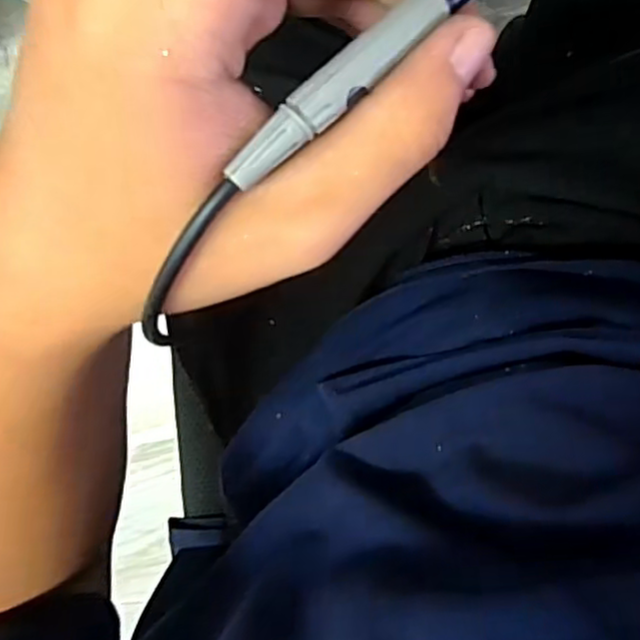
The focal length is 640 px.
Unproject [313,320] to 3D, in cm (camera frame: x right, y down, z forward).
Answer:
(-0.1, -0.2, 38.2)

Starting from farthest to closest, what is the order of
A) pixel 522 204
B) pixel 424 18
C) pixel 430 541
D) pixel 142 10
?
pixel 522 204
pixel 430 541
pixel 424 18
pixel 142 10

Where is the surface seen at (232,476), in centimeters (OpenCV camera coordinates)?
(-4.7, 8.8, 40.9)

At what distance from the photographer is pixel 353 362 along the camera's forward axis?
0.359 metres

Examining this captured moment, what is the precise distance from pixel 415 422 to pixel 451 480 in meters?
0.037

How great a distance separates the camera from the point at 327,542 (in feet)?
0.970

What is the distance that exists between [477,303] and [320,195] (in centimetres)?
21.8

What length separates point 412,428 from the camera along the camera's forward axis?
31.1 centimetres

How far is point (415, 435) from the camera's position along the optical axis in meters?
0.307

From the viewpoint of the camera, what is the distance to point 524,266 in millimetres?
337

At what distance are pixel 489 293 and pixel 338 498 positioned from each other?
123mm

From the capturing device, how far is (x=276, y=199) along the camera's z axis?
124 millimetres

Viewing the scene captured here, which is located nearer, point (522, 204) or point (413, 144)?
point (413, 144)

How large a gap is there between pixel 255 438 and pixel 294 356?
0.165 ft

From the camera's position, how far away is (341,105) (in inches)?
4.62

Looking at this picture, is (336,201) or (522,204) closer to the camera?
(336,201)

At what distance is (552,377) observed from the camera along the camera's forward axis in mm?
288

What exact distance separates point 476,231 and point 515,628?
228 millimetres

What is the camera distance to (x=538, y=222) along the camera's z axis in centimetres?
36.6

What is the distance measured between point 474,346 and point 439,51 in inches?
8.64

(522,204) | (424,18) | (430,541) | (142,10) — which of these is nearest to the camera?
(142,10)

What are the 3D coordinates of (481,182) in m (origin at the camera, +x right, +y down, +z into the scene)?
(0.100, -0.085, 0.373)
